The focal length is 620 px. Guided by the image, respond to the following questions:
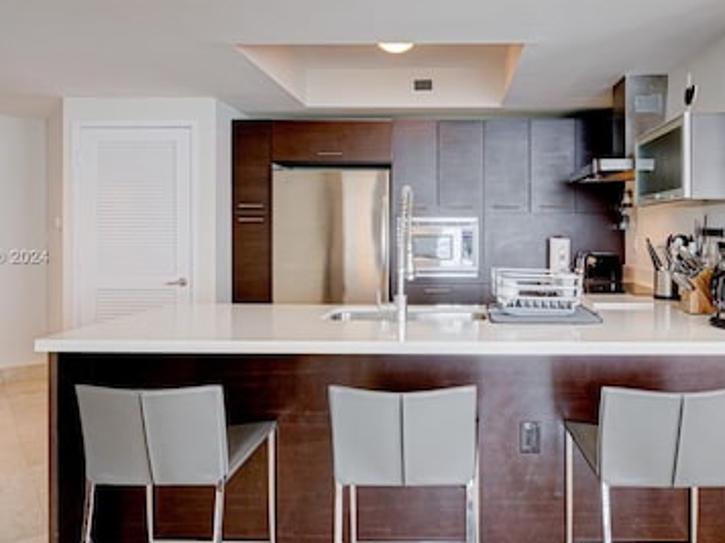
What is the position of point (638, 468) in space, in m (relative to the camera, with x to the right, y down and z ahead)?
(0.81, 0.58, 1.74)

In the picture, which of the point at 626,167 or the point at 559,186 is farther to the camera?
the point at 559,186

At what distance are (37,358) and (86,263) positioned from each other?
153 cm

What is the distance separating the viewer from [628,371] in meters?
2.15

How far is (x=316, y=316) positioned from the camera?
2.69 meters

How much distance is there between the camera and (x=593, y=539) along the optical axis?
2.18 metres

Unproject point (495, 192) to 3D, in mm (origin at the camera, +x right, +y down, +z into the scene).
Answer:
(1051, -621, 4692)

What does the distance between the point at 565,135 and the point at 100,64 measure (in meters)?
3.18

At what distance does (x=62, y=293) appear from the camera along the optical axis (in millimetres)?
4810

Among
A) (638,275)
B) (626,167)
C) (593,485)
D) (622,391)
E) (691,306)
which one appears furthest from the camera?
(638,275)

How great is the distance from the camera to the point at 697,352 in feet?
6.30

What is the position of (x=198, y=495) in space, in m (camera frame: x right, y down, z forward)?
(-0.60, 0.83, 2.42)

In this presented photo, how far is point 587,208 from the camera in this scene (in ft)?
15.1

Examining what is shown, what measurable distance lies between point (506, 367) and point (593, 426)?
367 mm

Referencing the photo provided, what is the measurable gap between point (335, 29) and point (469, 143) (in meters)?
1.99

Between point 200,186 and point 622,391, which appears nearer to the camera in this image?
point 622,391

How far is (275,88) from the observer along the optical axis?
4202 millimetres

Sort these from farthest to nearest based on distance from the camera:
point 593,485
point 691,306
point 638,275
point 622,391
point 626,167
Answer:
point 638,275
point 626,167
point 691,306
point 593,485
point 622,391

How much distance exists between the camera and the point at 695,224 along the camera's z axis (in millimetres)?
3121

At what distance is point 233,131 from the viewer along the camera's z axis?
16.0 feet

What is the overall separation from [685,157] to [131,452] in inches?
89.5

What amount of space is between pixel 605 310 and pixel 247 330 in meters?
1.63

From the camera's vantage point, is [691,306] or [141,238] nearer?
[691,306]
